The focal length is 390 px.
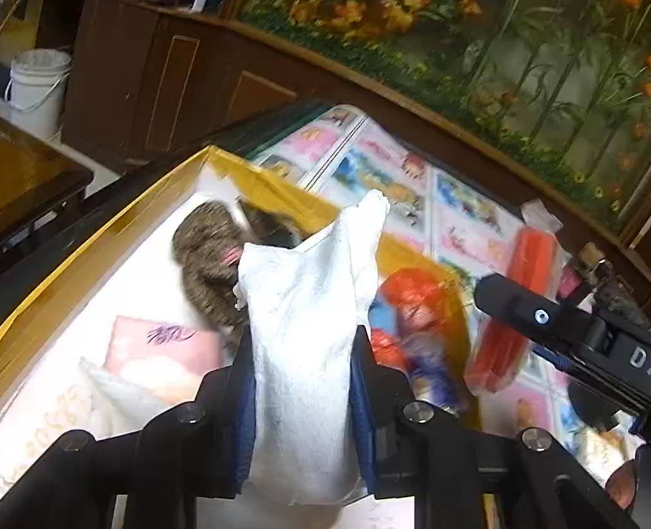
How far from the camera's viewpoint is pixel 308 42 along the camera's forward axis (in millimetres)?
1251

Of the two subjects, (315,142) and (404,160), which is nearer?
(315,142)

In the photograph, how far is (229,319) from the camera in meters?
0.194

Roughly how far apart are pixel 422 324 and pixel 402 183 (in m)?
0.326

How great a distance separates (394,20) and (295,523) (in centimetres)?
139.7

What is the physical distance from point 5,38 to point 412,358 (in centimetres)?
236.7

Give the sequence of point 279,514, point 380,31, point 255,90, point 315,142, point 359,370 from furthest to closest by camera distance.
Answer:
point 255,90, point 380,31, point 315,142, point 279,514, point 359,370

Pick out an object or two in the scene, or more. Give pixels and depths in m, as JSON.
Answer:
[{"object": "white bucket", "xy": [39, 86], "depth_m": 1.240}, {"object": "white cloth", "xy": [309, 316], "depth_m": 0.103}, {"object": "open yellow-lined box", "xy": [16, 321], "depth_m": 0.123}]

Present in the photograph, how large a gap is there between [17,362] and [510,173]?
4.790 ft

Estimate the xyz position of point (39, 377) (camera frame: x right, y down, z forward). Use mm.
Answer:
(-134, 57, 144)

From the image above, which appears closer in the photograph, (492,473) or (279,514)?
(492,473)

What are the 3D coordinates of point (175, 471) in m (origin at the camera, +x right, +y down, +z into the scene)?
(-0.027, 0.039, 0.062)

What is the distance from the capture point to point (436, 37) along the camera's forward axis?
1.177 meters

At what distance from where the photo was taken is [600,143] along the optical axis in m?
1.236

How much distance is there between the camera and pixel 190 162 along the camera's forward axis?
0.266m

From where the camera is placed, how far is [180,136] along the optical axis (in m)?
1.507

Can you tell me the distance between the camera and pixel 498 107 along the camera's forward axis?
4.157 ft

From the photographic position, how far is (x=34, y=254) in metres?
0.196
